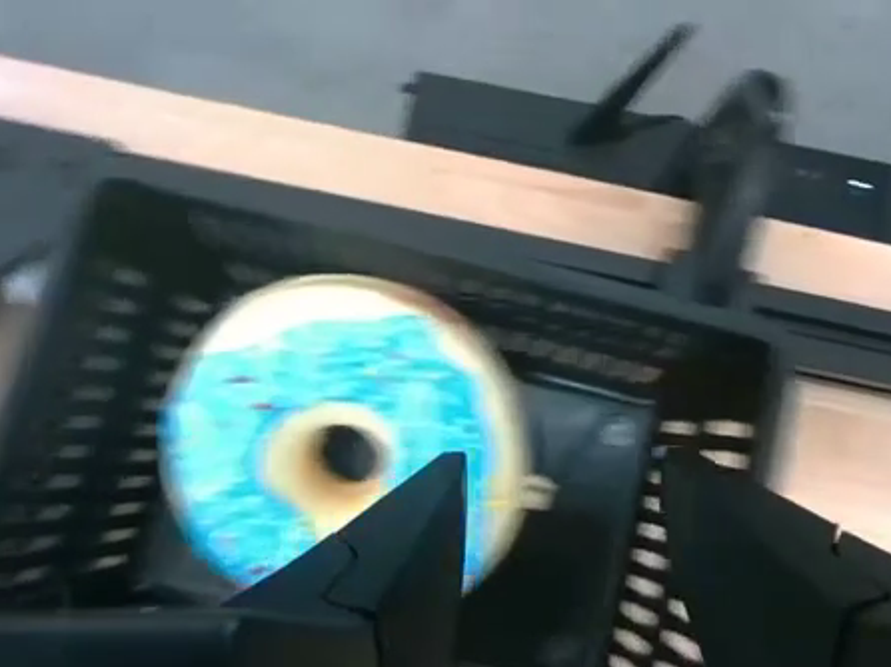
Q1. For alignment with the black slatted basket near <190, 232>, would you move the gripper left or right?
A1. left

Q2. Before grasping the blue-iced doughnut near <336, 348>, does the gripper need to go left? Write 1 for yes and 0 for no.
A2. 1

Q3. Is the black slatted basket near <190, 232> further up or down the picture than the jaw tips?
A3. up

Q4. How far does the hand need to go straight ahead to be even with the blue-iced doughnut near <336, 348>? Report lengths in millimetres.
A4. 33 mm

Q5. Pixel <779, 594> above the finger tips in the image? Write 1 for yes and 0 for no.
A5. 0

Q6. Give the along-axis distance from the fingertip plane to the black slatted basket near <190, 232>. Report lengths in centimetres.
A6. 5.5 cm

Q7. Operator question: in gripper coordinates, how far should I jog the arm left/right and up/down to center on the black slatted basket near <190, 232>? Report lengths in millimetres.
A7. 85 mm left, then 33 mm up

